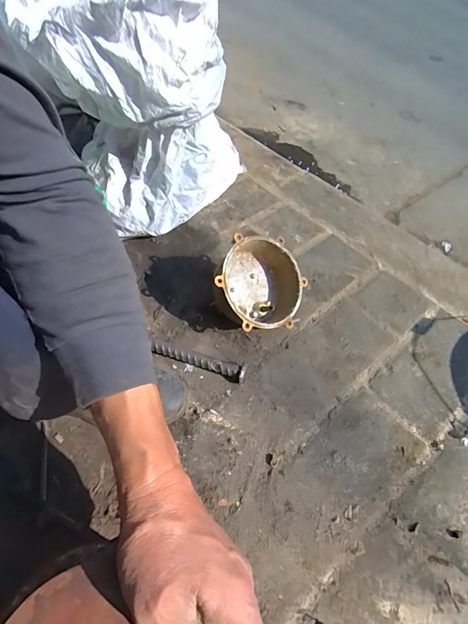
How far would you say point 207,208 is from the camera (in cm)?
78.8

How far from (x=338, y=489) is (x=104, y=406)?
353 mm

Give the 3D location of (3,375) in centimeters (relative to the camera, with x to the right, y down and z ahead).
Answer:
(-19.4, 5.4, 30.4)

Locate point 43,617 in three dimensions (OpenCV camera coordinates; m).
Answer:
(-0.112, 0.180, 0.213)

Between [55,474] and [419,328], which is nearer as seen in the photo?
[55,474]

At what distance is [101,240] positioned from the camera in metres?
0.267

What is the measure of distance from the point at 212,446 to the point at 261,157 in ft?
2.472

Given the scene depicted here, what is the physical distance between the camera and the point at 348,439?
503 mm

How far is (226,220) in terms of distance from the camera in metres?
0.779

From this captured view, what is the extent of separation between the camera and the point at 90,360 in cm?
25.4

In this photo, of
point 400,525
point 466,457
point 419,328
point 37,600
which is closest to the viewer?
point 37,600

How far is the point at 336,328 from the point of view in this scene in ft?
2.002

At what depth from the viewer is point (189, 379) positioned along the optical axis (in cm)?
53.5

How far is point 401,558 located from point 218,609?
33.4 centimetres

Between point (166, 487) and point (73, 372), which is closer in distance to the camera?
point (166, 487)

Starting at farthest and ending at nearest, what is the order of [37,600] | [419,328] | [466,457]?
[419,328]
[466,457]
[37,600]

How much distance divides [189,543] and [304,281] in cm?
43.3

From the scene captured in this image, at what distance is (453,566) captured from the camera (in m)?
0.430

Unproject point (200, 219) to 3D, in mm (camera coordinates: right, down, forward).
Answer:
(-72, -196, 768)

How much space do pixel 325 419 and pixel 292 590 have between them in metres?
0.206

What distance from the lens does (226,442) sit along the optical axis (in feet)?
1.604

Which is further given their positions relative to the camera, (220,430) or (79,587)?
(220,430)

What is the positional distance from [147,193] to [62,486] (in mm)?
491
